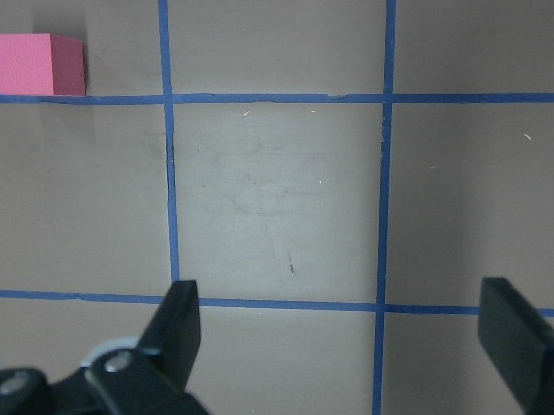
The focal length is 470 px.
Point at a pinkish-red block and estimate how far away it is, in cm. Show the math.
Pixel: (35, 64)
Edge pixels: (39, 34), (39, 94)
Apparent size = 94 - 34 = 60 px
Real size: about 5.8 cm
Depth = focal length * real size / apparent size = 470 * 5.8 / 60 = 45.4 cm
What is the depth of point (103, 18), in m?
0.508
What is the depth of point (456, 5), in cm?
47.8
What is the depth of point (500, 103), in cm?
49.1
